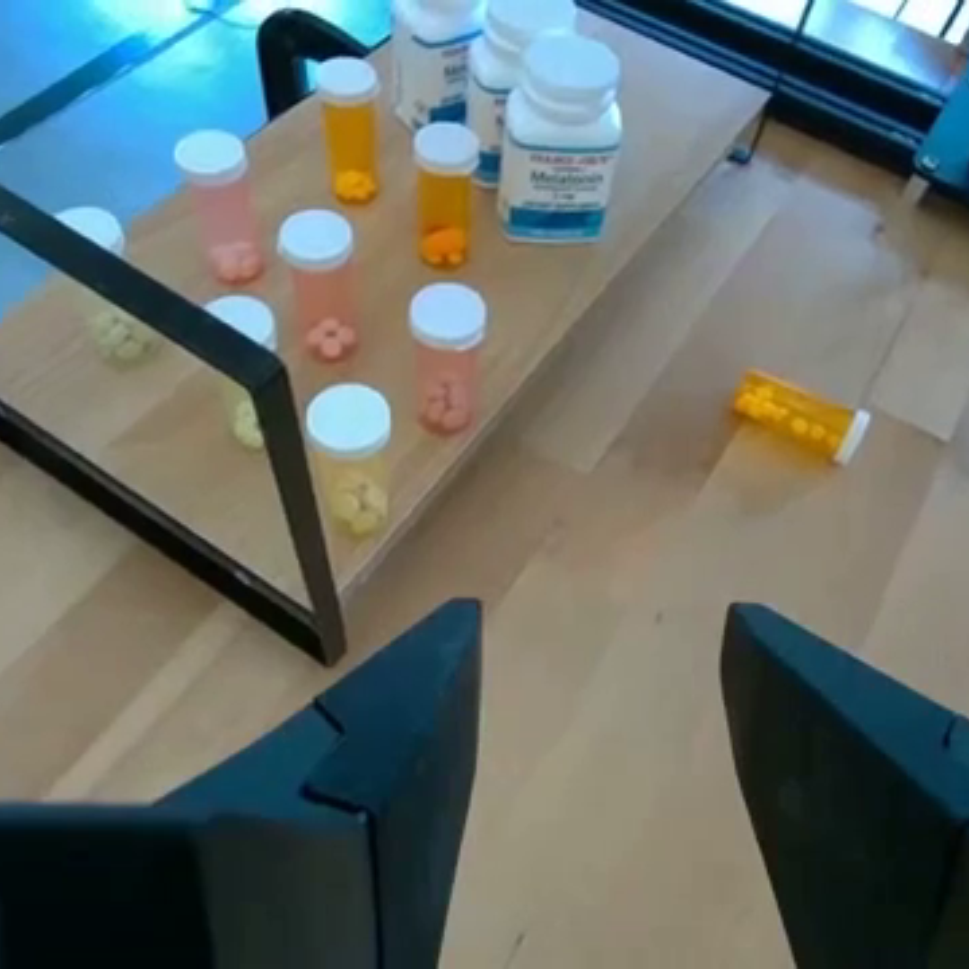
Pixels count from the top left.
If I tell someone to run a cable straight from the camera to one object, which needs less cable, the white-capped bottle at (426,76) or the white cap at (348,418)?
the white cap
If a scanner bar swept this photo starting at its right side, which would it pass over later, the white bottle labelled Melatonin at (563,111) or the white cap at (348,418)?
the white cap
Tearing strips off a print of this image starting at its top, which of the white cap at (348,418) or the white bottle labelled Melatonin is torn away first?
the white bottle labelled Melatonin
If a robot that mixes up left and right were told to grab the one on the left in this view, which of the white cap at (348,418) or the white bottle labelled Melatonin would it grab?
the white bottle labelled Melatonin
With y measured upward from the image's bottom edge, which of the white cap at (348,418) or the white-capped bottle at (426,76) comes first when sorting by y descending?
the white-capped bottle
